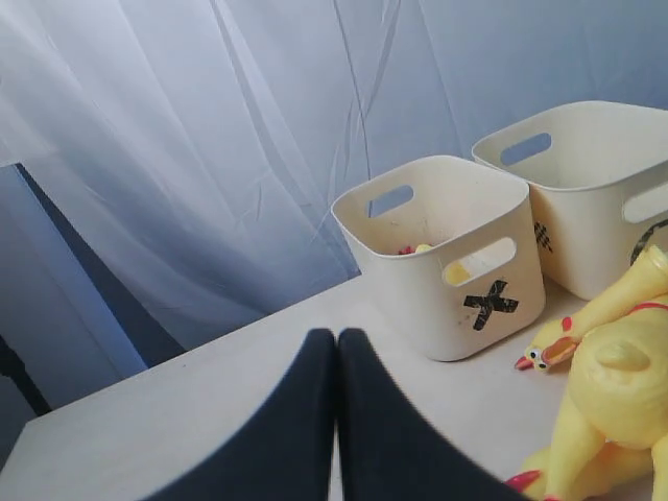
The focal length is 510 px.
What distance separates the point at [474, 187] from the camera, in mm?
642

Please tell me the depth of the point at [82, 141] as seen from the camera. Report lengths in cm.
81.2

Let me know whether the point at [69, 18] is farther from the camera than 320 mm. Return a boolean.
True

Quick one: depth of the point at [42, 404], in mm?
838

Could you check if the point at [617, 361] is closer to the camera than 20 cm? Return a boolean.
False

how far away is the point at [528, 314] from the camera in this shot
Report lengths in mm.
546

